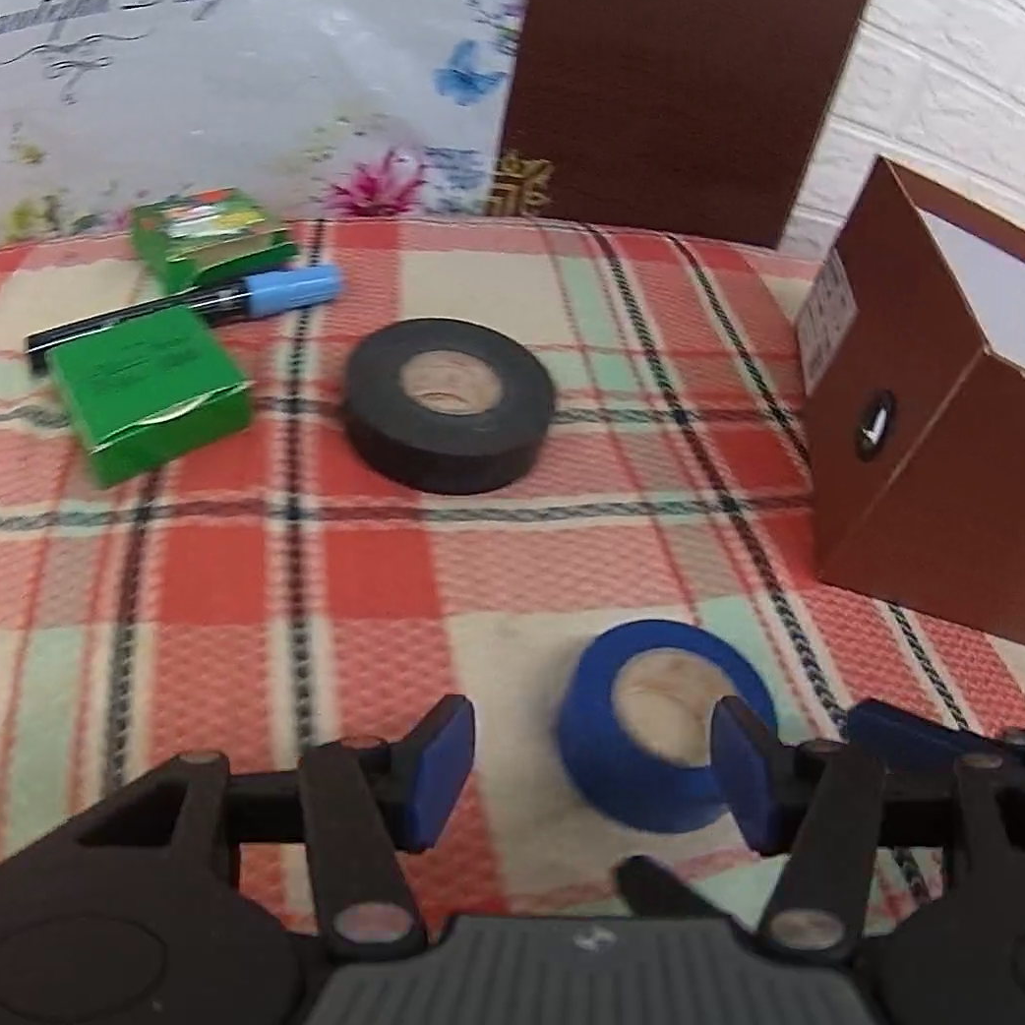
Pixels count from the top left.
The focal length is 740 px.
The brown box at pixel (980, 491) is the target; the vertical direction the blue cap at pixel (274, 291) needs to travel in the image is down.
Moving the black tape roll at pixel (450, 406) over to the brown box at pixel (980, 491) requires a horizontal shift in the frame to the right.
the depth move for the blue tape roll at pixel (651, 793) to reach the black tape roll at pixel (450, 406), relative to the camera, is farther
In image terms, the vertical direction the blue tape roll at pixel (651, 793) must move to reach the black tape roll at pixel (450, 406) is up.
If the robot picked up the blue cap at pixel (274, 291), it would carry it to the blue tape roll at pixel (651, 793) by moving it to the right in the frame.
